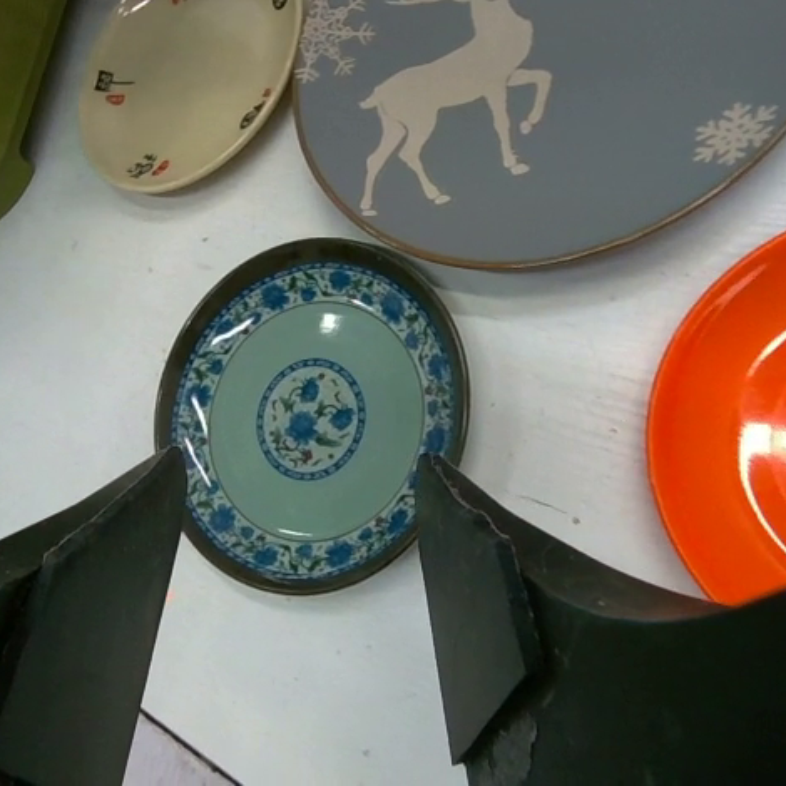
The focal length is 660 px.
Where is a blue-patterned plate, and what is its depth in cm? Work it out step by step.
Position in the image: (316, 372)
Edges: (222, 567), (397, 257)
Size in pixels = sqrt((397 - 222)^2 + (567 - 257)^2) = 356 px
Physical size ≈ 15.0 cm
Depth = focal length * physical size / size in pixels = 660 * 15.0 / 356 = 27.8 cm
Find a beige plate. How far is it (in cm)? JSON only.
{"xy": [189, 66], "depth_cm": 36.9}
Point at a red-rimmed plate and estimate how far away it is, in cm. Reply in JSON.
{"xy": [755, 402], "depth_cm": 20.9}
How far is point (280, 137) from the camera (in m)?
0.330
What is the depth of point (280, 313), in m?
0.304
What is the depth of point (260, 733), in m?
0.276
